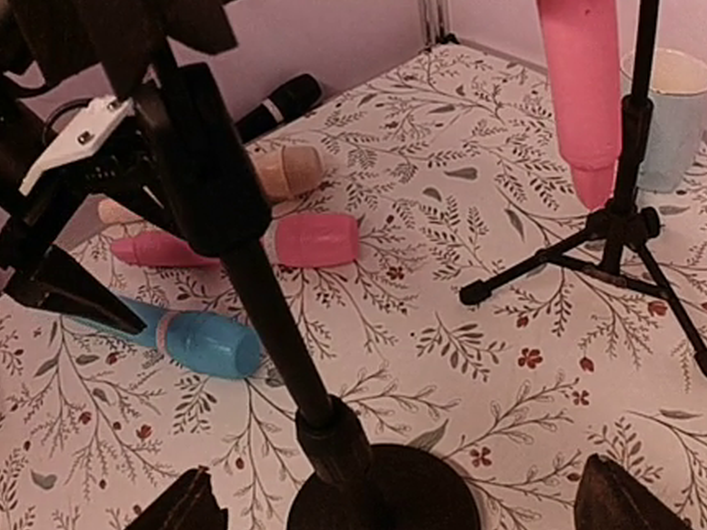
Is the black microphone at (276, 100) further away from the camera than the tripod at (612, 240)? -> Yes
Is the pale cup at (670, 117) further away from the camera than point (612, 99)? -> Yes
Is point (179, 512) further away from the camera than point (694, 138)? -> No
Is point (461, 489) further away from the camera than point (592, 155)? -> Yes
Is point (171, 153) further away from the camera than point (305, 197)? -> No
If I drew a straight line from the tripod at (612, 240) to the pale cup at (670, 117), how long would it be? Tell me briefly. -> I get 0.123 m.
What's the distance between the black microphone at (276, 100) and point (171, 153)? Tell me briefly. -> It's about 0.579 m.
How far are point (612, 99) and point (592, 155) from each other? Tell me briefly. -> ~0.031 m
